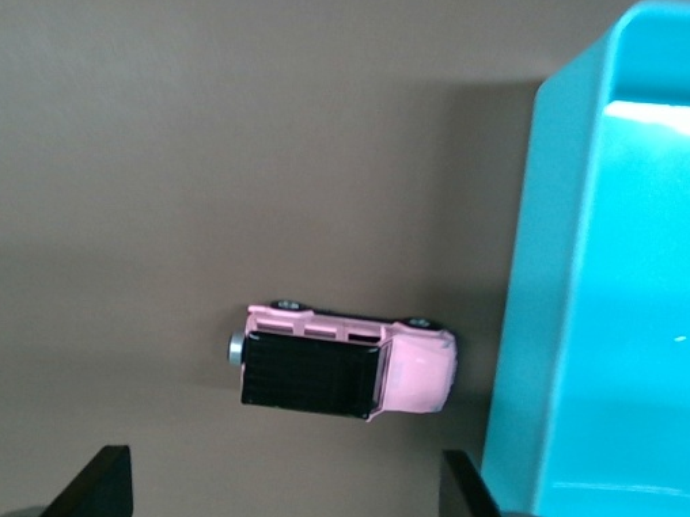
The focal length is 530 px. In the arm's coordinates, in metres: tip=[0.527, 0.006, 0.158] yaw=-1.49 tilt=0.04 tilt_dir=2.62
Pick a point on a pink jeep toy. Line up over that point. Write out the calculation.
Pink jeep toy: pixel (304, 360)
Spot straight below the gripper: (308, 347)
Gap right in the picture ≈ -0.002 m
Gap up in the picture ≈ -0.008 m
Picture right, in the arm's axes = (cos(yaw), sin(yaw)) = (cos(-1.49), sin(-1.49)) = (0.081, -0.997)
Picture up, in the arm's axes = (-sin(yaw), cos(yaw)) = (0.997, 0.081)
Move = gap right × picture right + gap up × picture up = -0.002 × (0.081, -0.997) + (-0.008) × (0.997, 0.081) = (-0.008, 0.001) m
New position = tip + move = (0.527, 0.006) + (-0.008, 0.001) = (0.519, 0.007) m
Distance to move = √((-0.008)² + 0.001²) = 0.008 m
Lined up before moving (within 0.02 m)? 0.008 < 0.02, so yes
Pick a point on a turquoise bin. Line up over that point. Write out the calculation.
Turquoise bin: pixel (622, 425)
Spot straight below the gripper: (308, 347)
Gap right in the picture ≈ 0.195 m
Gap up in the picture ≈ -0.067 m
Picture right, in the arm's axes = (cos(yaw), sin(yaw)) = (cos(-1.49), sin(-1.49)) = (0.081, -0.997)
Picture up, in the arm's axes = (-sin(yaw), cos(yaw)) = (0.997, 0.081)
Move = gap right × picture right + gap up × picture up = 0.195 × (0.081, -0.997) + (-0.067) × (0.997, 0.081) = (-0.051, -0.200) m
New position = tip + move = (0.527, 0.006) + (-0.051, -0.200) = (0.476, -0.194) m
Distance to move = √((-0.051)² + (-0.200)²) = 0.206 m
Lined up before moving (within 0.02 m)? 0.206 ≥ 0.02, so no
